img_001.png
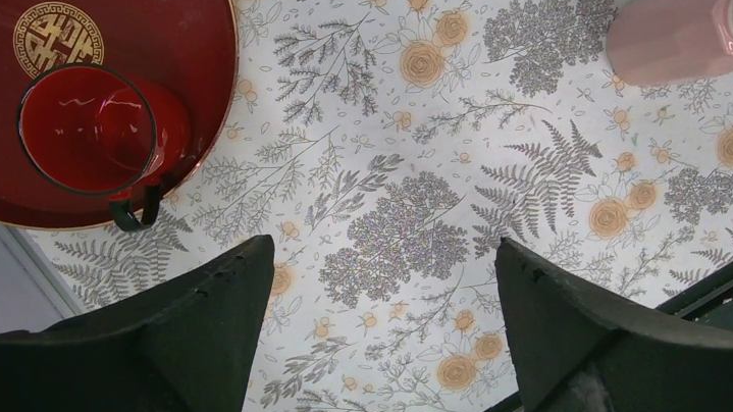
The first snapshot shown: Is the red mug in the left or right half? left
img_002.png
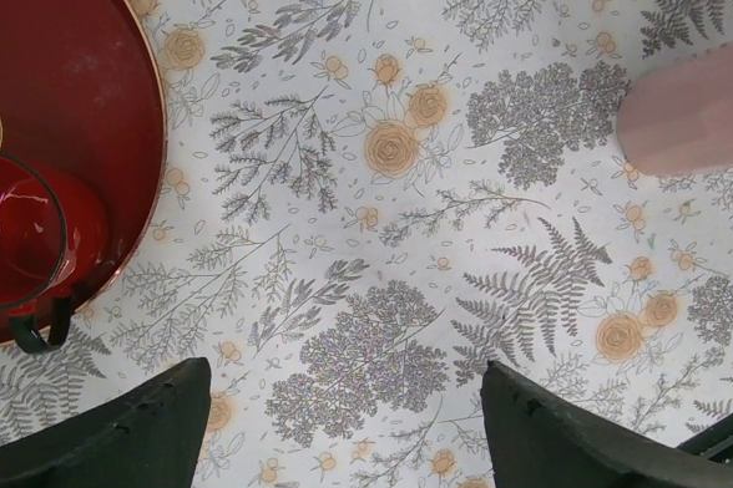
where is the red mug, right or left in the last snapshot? left
